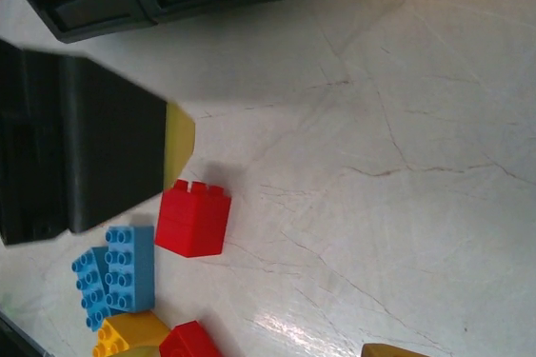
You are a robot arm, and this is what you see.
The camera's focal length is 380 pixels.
Suppose the photo is turned upside down. Does the yellow-orange brick located at (123,332) end up nearer the bottom than the blue lego located at (129,256)?
Answer: No.
Could the gripper sweep through the whole left half of the photo and hit the blue lego located at (129,256)?
Answer: Yes.
Which way should a virtual pan shift the view, right or left, so that the yellow-orange brick located at (123,332) drifts toward the centre?
Answer: Left.
